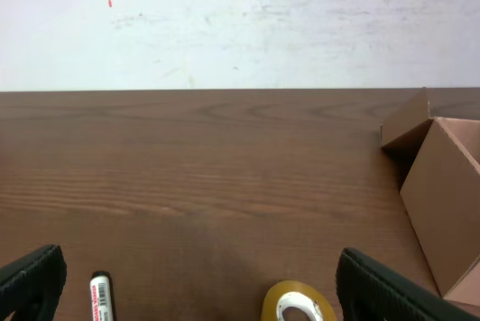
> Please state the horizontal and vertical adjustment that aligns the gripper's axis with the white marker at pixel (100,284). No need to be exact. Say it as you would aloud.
Left by eight centimetres, down by thirteen centimetres.
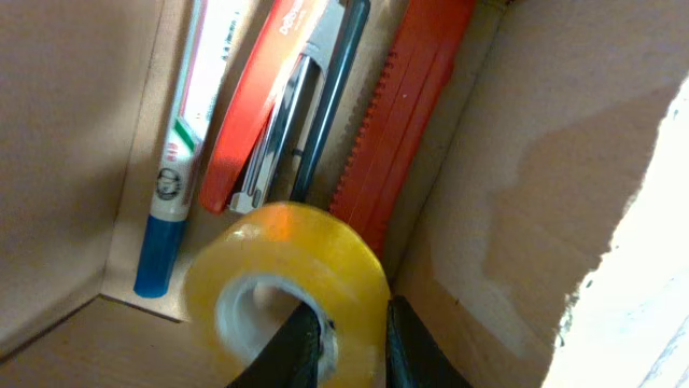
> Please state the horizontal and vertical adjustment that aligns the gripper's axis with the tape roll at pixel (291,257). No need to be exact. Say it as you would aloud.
Left by one centimetre, up by two centimetres.
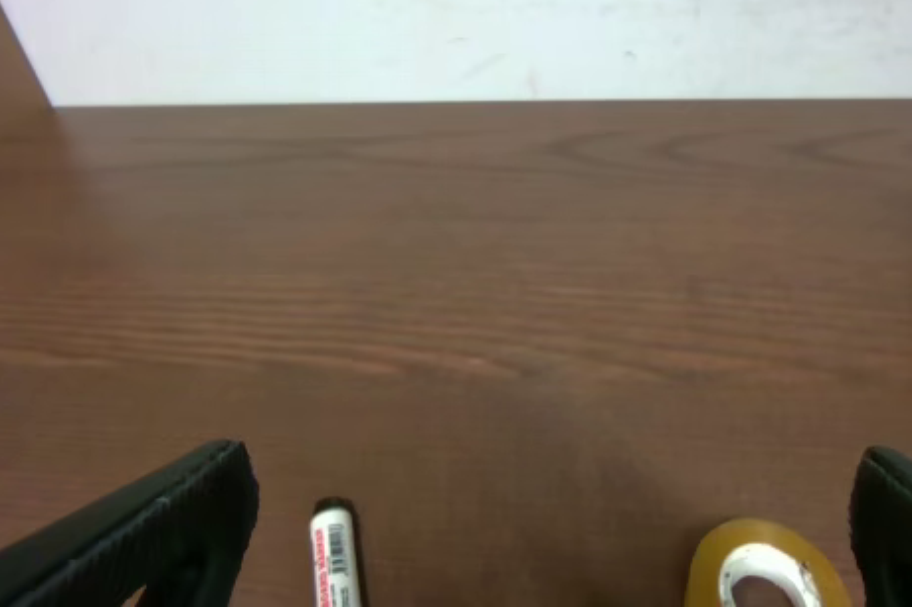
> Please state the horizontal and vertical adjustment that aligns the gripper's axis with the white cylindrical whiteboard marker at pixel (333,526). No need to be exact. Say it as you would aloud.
Left by eight centimetres, down by thirteen centimetres.
